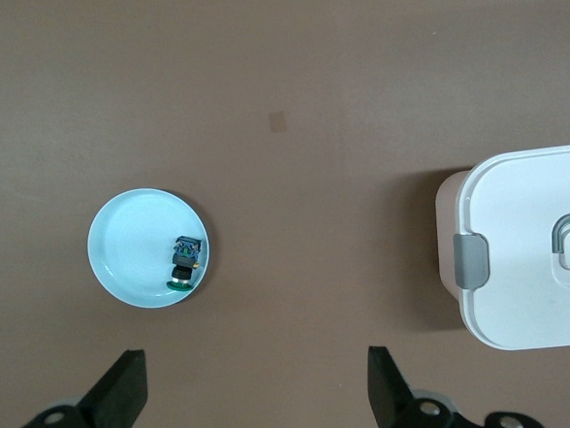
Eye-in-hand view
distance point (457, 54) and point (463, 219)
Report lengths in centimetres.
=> Approximately 27.4 cm
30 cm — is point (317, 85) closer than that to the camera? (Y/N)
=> N
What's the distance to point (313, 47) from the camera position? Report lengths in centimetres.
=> Approximately 55.0 cm
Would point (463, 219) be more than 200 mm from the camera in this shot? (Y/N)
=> Y
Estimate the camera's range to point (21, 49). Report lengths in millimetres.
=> Approximately 549 mm
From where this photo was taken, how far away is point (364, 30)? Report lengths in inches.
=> Approximately 21.6 in
